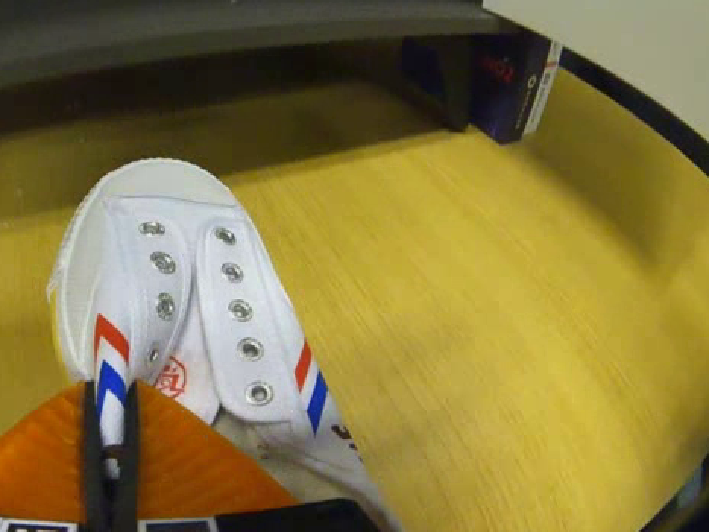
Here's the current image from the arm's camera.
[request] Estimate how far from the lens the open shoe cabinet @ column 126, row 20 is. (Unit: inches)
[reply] 8.4 in
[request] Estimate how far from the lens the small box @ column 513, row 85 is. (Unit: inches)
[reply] 15.4 in
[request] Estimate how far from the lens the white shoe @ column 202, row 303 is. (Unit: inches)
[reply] 6.2 in
